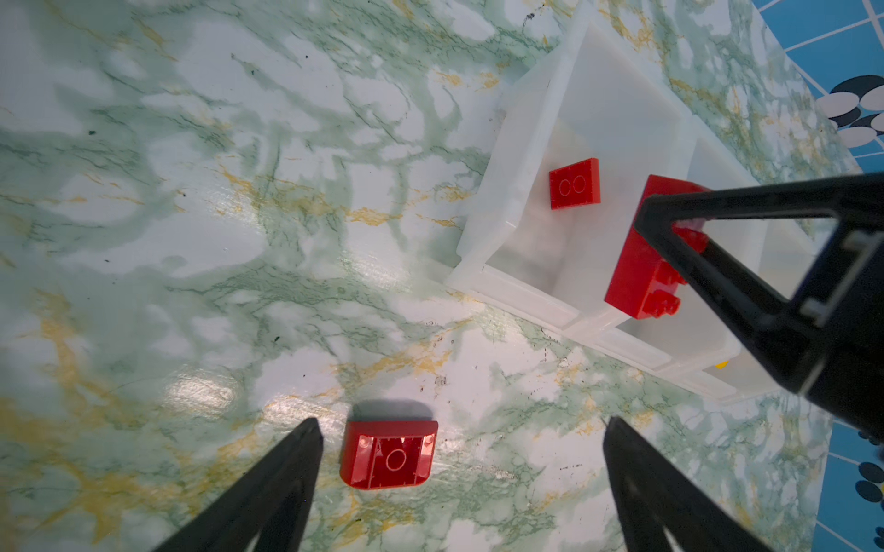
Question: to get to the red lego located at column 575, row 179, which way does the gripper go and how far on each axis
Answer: 0.096 m to the right, 0.028 m up and 0.188 m forward from the fingertips.

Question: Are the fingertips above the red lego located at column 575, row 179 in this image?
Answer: No.

